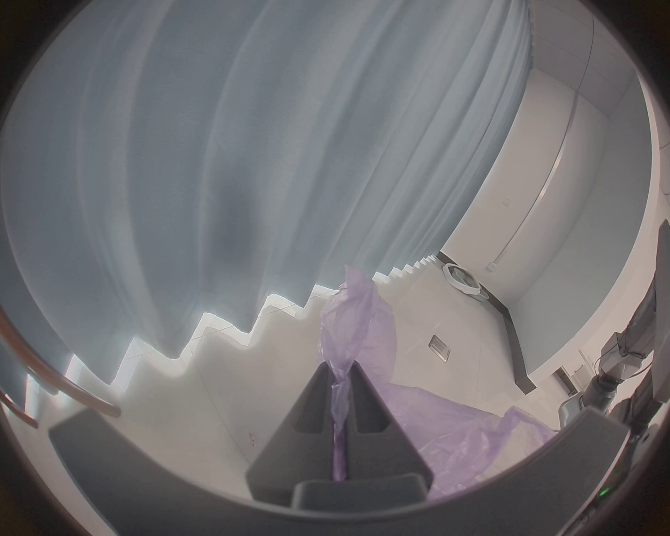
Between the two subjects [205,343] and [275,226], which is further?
[205,343]

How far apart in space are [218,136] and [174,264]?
0.728ft

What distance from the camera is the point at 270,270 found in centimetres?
46.8

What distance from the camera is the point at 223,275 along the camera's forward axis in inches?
14.05

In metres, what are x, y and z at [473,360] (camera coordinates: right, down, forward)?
(0.731, 0.484, 0.738)

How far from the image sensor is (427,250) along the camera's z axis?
4.462ft

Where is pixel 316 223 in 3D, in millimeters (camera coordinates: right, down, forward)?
(-45, -112, 447)

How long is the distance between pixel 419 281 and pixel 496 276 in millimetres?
1143

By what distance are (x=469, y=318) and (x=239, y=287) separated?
1.416 m

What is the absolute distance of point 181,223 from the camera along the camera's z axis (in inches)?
9.29

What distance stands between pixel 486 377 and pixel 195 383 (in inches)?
47.30

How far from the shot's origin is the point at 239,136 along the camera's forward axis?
21.2cm

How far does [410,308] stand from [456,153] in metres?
0.774

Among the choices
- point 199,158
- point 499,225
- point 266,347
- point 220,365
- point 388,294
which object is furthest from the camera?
point 499,225

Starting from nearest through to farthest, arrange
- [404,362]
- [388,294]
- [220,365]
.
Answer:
[220,365] < [404,362] < [388,294]

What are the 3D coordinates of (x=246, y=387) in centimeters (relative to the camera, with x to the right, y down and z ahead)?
(-21.2, 28.9, 36.3)

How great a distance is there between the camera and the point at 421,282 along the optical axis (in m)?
1.203

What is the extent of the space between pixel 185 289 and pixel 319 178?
373 mm

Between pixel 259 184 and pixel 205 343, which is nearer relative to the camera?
pixel 259 184

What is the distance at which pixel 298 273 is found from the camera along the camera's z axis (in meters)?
0.537

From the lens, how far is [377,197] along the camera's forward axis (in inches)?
20.14

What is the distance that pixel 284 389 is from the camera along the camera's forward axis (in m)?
0.400

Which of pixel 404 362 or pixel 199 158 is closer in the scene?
pixel 199 158
